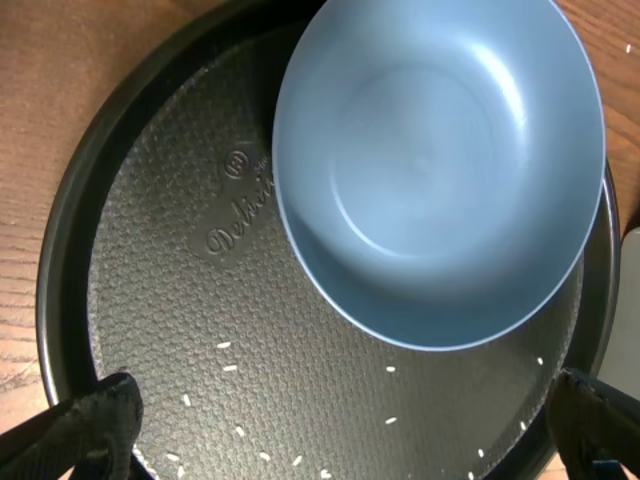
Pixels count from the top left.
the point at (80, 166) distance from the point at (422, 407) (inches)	9
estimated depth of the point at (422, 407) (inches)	11
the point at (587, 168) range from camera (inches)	10
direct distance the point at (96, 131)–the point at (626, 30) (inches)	14
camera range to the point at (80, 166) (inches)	7
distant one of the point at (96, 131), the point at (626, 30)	point at (626, 30)
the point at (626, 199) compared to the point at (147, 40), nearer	point at (147, 40)
